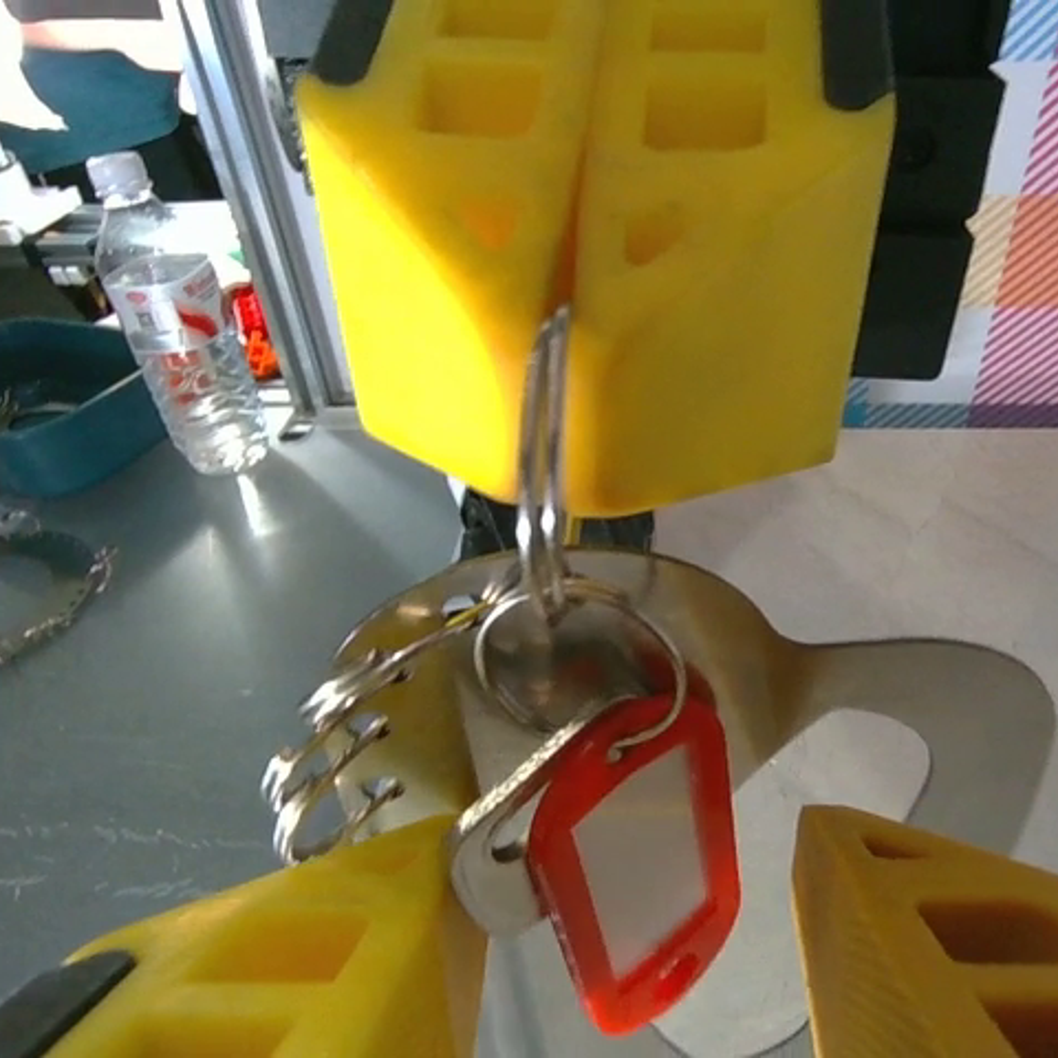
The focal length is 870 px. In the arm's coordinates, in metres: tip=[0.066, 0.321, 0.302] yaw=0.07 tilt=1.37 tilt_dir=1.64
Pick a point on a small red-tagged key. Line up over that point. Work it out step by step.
Small red-tagged key: at (633, 869)
Where the gripper would land: (640, 858)
Offset right in the picture ≈ -0.001 m
Offset up in the picture ≈ 0.001 m
Picture right, in the arm's axes = (cos(yaw), sin(yaw)) = (cos(0.07), sin(0.07)) = (0.998, 0.070)
Picture up, in the arm's axes = (-sin(yaw), cos(yaw)) = (-0.070, 0.998)
Move = offset right × picture right + offset up × picture up = -0.001 × (0.998, 0.070) + 0.001 × (-0.070, 0.998) = (-0.001, 0.001) m
Target = tip + move = (0.066, 0.321) + (-0.001, 0.001) = (0.065, 0.322) m
Length of the move = √((-0.001)² + 0.001²) = 0.001 m
Lined up before the move (within 0.02 m)? 0.001 < 0.02, so yes
